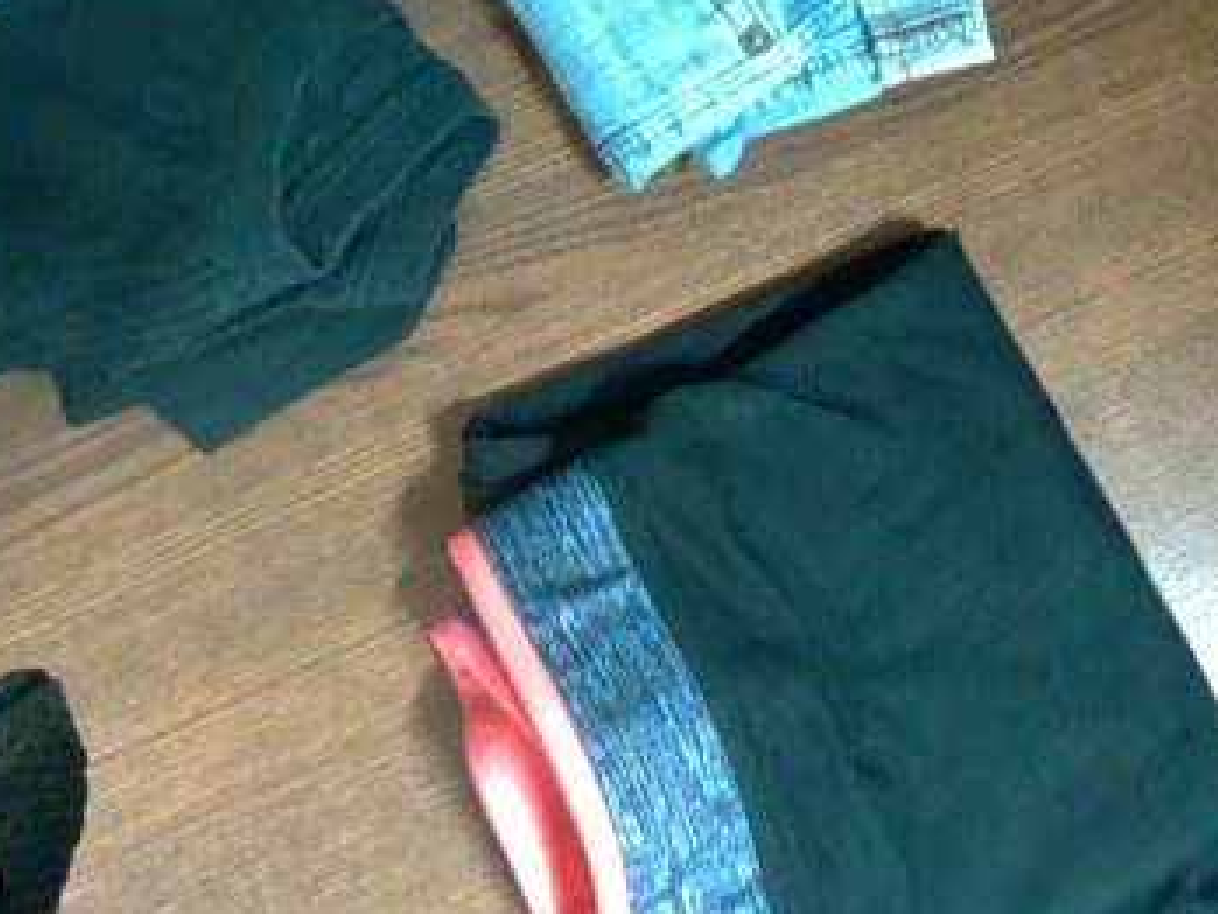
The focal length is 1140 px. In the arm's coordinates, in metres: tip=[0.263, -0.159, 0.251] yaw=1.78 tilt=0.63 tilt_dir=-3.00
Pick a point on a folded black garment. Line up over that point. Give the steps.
Folded black garment: pixel (173, 134)
Going straight down, the gripper lands at: (577, 602)
Error right in the image ~ -0.123 m
Error up in the image ~ 0.133 m
Image right, in the arm's axes = (cos(yaw), sin(yaw)) = (cos(1.78), sin(1.78)) = (-0.208, 0.978)
Image up, in the arm's axes = (-sin(yaw), cos(yaw)) = (-0.978, -0.208)
Move = error right * image right + error up * image up = -0.123 * (-0.208, 0.978) + 0.133 * (-0.978, -0.208) = (-0.104, -0.148) m
New position = tip + move = (0.263, -0.159) + (-0.104, -0.148) = (0.159, -0.307) m
Length of the move = sqrt((-0.104)**2 + (-0.148)**2) = 0.181 m
Lined up before moving (within 0.02 m)? 0.181 >= 0.02, so no
